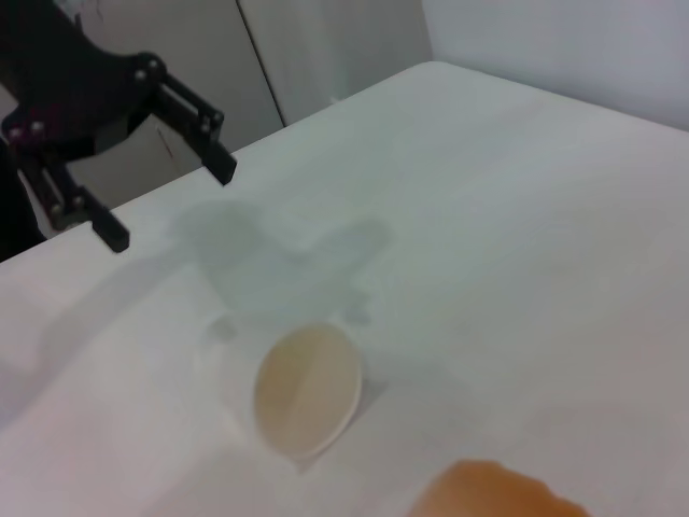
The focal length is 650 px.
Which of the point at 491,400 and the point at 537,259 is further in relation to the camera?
the point at 537,259

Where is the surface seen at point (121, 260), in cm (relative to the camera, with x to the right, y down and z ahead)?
(-21.2, 0.0, 60.2)

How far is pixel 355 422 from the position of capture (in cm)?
37.1

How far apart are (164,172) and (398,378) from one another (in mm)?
1136

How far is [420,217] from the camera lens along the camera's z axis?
524 mm

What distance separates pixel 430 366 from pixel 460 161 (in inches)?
9.75

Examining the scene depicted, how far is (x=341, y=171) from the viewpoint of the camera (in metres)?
0.626

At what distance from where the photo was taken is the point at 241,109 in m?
1.437

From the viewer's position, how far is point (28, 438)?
0.437 m

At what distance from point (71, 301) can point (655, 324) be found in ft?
1.497

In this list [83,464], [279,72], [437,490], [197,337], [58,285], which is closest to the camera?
[437,490]

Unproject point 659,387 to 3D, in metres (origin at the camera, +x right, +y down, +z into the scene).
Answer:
(0.157, 0.065, 0.336)

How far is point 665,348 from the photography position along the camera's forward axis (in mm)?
355

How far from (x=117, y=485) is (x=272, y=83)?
1140 millimetres

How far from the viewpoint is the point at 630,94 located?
583 millimetres

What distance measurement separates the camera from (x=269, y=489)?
0.351 metres

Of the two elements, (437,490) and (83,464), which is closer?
(437,490)

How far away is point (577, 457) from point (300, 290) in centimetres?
23.7

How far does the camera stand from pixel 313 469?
353 millimetres

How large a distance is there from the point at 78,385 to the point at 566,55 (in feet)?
1.689

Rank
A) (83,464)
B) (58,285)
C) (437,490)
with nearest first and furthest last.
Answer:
(437,490)
(83,464)
(58,285)

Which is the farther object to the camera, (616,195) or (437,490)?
(616,195)

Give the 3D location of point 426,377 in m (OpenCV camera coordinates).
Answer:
(0.044, 0.069, 0.384)
